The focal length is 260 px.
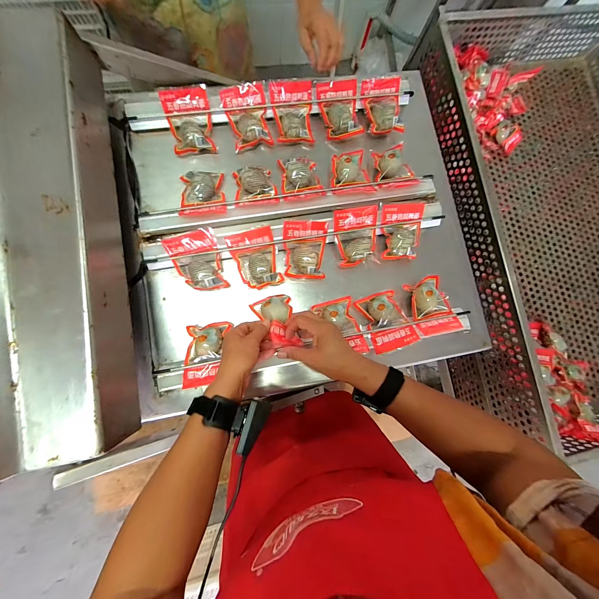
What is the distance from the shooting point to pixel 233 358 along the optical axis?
36.1 centimetres

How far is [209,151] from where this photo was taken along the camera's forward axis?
0.542 m

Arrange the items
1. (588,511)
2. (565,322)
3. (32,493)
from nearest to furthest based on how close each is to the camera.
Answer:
(588,511), (565,322), (32,493)

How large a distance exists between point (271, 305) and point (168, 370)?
215mm

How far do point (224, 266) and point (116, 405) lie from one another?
0.973 feet

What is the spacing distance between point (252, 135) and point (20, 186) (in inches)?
14.85

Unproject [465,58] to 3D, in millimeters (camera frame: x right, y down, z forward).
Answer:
(486, -705, 758)

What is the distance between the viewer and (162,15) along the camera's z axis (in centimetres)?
53.4

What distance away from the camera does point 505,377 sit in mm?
629

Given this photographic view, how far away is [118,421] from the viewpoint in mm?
366

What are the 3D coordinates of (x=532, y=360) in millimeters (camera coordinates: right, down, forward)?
(502, 132, 559)

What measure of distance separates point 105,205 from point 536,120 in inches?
47.91

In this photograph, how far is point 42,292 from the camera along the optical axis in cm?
34.2

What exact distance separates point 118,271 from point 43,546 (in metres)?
1.523

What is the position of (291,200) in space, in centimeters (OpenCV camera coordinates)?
(-1.5, -19.7, 51.5)

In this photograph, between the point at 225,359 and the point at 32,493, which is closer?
the point at 225,359

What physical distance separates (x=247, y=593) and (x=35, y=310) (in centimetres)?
39.8

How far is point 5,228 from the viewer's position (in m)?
0.349

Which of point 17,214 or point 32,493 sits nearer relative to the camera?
point 17,214

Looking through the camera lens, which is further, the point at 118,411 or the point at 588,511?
the point at 118,411

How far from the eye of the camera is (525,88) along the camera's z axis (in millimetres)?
837

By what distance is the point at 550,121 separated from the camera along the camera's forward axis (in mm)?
830

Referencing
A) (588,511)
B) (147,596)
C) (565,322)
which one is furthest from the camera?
(565,322)
